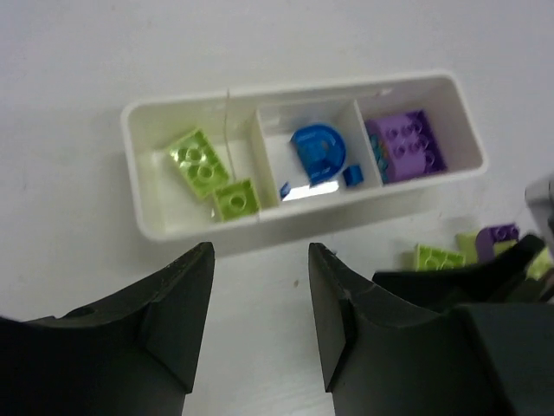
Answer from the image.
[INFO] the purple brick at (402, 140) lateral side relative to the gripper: right
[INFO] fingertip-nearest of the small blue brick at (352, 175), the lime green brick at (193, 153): the lime green brick
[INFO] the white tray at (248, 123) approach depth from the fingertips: 15.2 centimetres
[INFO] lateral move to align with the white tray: left 1.9 centimetres
